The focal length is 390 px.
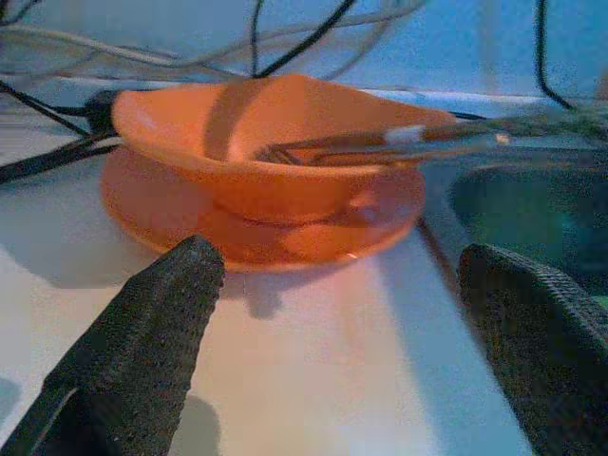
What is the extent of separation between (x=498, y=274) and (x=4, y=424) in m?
0.164

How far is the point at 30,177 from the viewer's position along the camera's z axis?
282 mm

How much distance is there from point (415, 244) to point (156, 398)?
19.8cm

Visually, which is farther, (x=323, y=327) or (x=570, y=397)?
(x=323, y=327)

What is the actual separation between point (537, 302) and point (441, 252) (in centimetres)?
16.8

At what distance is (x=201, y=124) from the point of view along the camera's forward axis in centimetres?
27.7

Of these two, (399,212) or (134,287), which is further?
(399,212)

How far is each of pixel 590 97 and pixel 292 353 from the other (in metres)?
0.450

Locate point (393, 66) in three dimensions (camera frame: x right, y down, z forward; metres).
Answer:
(0.093, -0.173, 0.407)

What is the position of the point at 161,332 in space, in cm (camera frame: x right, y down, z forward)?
(-2.6, 1.9, 6.9)

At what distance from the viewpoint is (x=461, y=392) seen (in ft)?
0.500

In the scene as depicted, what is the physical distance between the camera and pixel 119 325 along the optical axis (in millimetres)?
65

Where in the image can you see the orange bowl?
[275,194]

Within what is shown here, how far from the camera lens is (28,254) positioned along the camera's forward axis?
0.209 meters

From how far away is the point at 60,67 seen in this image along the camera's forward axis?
0.387 meters

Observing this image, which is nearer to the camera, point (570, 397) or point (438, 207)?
point (570, 397)

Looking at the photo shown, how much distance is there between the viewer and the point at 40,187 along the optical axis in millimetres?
269

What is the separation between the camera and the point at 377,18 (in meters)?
0.363
